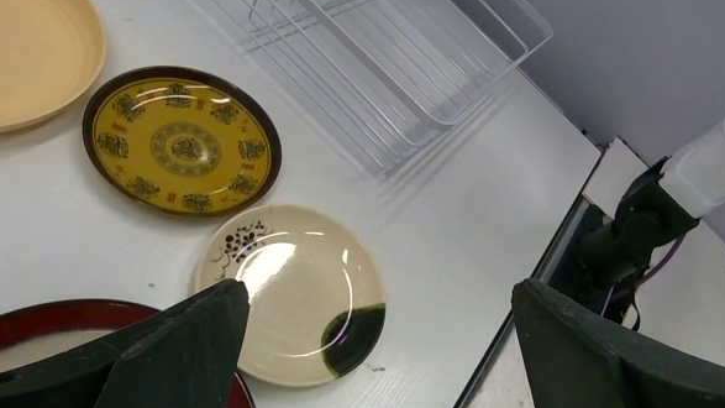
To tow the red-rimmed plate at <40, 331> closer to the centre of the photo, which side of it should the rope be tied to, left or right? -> right
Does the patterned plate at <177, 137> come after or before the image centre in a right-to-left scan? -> after
